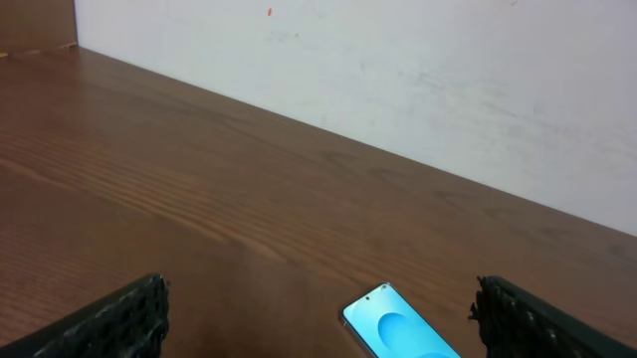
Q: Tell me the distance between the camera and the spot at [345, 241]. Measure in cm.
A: 37.2 cm
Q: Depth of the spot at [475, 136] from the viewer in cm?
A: 58.9 cm
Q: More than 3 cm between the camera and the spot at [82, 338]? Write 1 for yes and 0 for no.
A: 1
